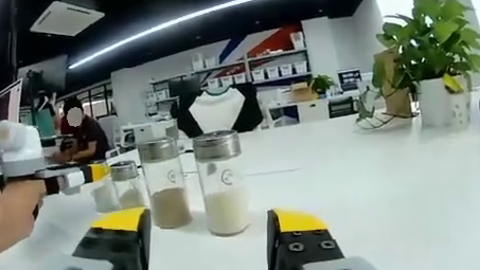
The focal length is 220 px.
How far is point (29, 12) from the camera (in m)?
2.262
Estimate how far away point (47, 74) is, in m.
1.674
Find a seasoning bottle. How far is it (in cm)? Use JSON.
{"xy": [216, 148], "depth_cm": 24.1}
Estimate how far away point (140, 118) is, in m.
5.749
